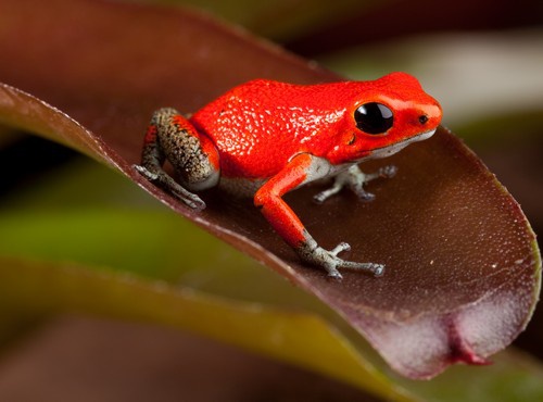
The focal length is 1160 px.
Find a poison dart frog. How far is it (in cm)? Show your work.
Pixel: (289, 147)
Opposite edges: (135, 166), (439, 123)
Apparent size = sqrt((439 - 135)**2 + (166 - 123)**2) = 307 px
Physical size ~ 2.4 cm
Depth = focal length * physical size / apparent size = 1160 * 2.4 / 307 = 9.1 cm
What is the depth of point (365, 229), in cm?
8.3
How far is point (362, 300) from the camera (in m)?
0.073
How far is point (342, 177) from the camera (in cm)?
9.0
